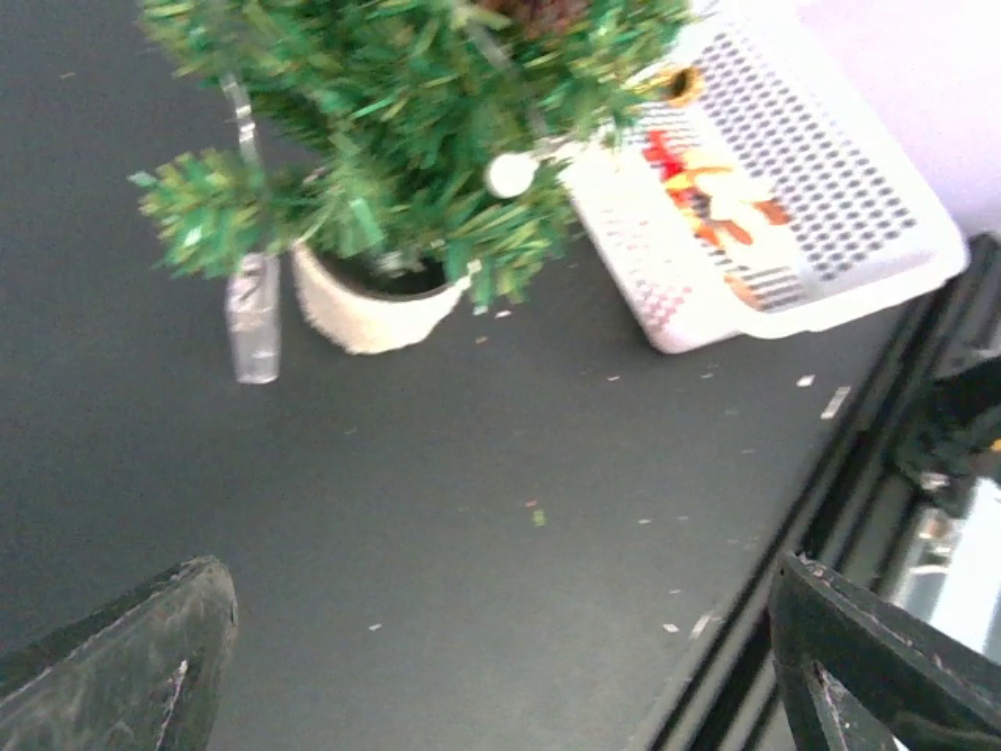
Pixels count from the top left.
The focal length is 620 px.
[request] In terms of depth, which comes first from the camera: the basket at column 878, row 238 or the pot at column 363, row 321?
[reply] The pot is closest.
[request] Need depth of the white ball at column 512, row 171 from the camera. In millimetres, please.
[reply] Roughly 219 mm.
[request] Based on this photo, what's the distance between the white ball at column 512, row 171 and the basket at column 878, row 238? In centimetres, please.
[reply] Roughly 40.1 cm.
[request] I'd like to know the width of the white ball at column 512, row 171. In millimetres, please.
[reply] My estimate is 17 mm.
